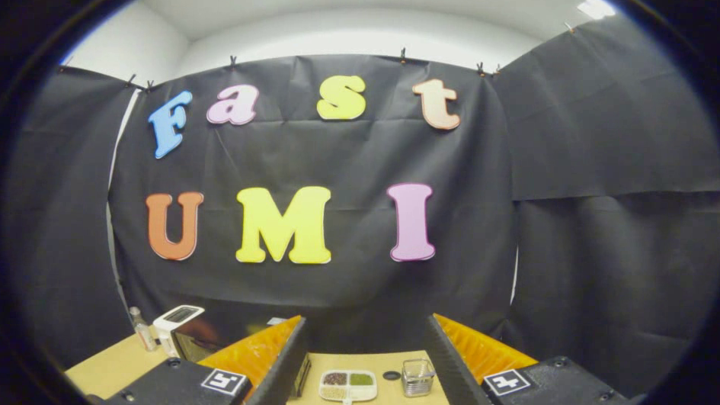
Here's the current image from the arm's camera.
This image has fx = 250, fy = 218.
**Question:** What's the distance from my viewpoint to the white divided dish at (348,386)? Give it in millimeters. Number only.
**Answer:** 483

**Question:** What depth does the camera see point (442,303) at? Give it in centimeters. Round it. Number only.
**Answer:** 81

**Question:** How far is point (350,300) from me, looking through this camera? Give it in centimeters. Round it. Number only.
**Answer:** 79

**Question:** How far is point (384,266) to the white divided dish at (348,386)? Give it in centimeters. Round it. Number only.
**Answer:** 48

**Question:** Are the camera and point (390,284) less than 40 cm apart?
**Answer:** No.

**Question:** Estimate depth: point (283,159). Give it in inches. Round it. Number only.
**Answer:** 34

